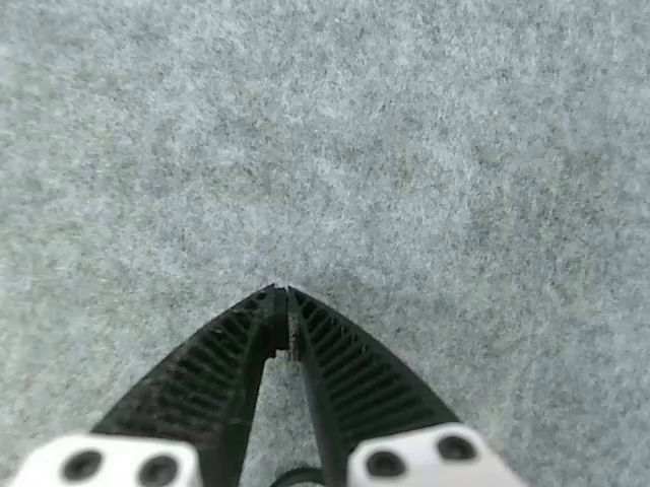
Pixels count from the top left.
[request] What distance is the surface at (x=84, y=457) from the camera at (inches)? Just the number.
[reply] 2.8
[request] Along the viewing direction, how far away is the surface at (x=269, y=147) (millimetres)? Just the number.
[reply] 137
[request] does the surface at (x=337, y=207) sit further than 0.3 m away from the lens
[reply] No
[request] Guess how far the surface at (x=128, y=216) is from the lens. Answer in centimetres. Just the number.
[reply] 13.3
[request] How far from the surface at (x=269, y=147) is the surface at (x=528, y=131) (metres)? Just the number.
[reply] 0.080
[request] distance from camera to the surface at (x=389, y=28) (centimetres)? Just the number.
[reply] 14.1
